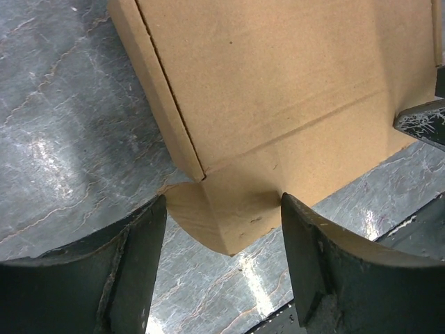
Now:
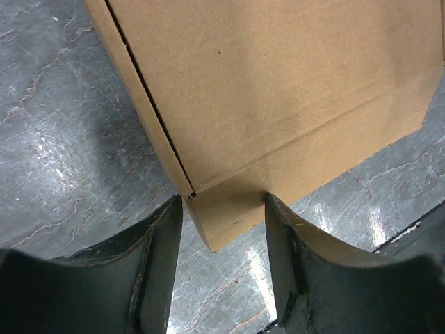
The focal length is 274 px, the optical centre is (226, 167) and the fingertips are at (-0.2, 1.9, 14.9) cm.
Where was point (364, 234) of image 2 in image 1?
[362, 227]
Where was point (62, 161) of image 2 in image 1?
[77, 145]
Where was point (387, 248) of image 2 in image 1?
[384, 240]
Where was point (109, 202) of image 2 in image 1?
[119, 187]
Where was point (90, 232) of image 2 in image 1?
[101, 216]
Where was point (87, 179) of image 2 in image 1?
[99, 164]
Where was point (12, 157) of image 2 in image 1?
[28, 140]
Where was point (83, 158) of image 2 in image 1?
[96, 143]
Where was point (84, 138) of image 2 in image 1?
[98, 123]
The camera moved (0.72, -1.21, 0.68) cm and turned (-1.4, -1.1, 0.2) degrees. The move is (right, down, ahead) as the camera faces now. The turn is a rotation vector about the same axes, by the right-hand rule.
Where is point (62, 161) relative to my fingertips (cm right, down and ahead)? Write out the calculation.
In image 1: (77, 145)
Lens distortion: small
Corrected for the turn = (77, 145) rotated by (1.4, 1.1, -0.2) degrees = (83, 139)
Disparity in y = 139 - 161 = -22 px
Pixels from centre = 139 - 167 = -28 px
Depth = (focal length * move down - pixels from centre * move ahead) / disparity = (274 * (-1.21) - (-28) * 0.68) / (-22) = (-331.54 - (-19.04)) / (-22) = -312.5 / (-22) = 14.2 cm
Right of the camera = (x - centre x) * depth / focal length = (62 - 226) * 14.2 / 274 = -8.5 cm
Down from the camera = (y - centre y) * depth / focal length = (161 - 167) * 14.2 / 274 = -0.3 cm
Offset = (right, down, depth) - fingertips = (-8.5, -0.3, 14.2) - (-0.2, 1.9, 14.9) = (-8.3, -2.2, -0.7) cm
Would the fingertips close on that exact spot? no
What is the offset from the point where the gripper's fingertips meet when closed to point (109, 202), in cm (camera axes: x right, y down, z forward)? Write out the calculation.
In image 1: (119, 187)
Lens distortion: small
Corrected for the turn = (119, 187) rotated by (1.4, 1.1, -0.2) degrees = (125, 181)
Disparity in y = 181 - 202 = -21 px
Pixels from centre = 181 - 167 = 14 px
Depth = (focal length * move down - pixels from centre * move ahead) / disparity = (274 * (-1.21) - 14 * 0.68) / (-21) = (-331.54 - 9.52) / (-21) = -341.06 / (-21) = 16.2 cm
Right of the camera = (x - centre x) * depth / focal length = (109 - 226) * 16.2 / 274 = -6.9 cm
Down from the camera = (y - centre y) * depth / focal length = (202 - 167) * 16.2 / 274 = 2.1 cm
Offset = (right, down, depth) - fingertips = (-6.9, 2.1, 16.2) - (-0.2, 1.9, 14.9) = (-6.7, 0.2, 1.3) cm
Would the fingertips close on that exact spot? no
